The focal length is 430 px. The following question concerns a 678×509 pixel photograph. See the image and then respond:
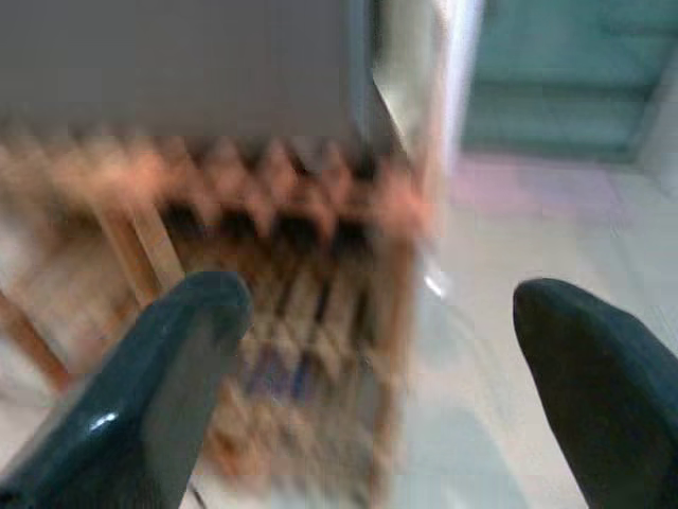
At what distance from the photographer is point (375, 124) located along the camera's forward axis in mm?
322

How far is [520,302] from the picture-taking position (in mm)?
99

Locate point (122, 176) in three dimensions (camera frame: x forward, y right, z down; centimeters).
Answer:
(36.3, -18.9, -6.7)

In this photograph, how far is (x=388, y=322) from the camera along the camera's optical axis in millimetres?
383

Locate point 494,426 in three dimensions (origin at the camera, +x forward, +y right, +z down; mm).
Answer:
(824, 288, 330)

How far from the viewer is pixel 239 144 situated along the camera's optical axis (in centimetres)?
35.8

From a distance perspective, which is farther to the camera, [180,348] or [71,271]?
[71,271]

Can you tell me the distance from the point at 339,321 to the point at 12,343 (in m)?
0.411

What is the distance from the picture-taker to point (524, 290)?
9.8 centimetres

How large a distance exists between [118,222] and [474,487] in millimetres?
721

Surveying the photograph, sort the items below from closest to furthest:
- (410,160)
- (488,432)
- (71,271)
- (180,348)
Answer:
(180,348), (410,160), (71,271), (488,432)

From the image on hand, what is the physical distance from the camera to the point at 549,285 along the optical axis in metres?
0.092

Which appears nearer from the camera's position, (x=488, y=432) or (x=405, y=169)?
(x=405, y=169)

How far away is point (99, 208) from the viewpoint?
1.094ft

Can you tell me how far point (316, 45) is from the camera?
291 millimetres

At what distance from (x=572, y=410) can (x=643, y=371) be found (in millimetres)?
20

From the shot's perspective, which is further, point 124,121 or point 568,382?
point 124,121

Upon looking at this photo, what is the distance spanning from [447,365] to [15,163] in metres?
0.812

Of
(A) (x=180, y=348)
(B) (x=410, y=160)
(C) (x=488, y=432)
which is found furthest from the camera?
(C) (x=488, y=432)

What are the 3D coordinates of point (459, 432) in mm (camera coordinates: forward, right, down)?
(821, 219, 339)

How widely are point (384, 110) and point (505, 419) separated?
0.729 metres

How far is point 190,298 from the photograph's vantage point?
0.256 ft

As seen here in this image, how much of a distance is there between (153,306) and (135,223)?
11.61 inches
